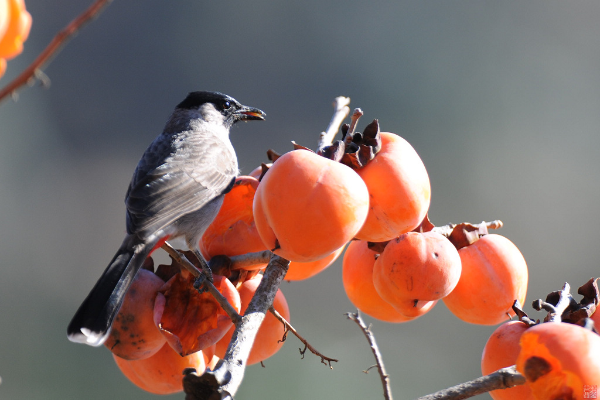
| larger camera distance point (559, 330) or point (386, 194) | Point (386, 194) |
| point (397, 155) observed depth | 0.449 meters |
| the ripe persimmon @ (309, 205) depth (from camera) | 0.419 meters |
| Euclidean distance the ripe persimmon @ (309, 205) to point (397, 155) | 0.060 meters |
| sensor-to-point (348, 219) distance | 0.421 meters |
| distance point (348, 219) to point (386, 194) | 0.032 meters |
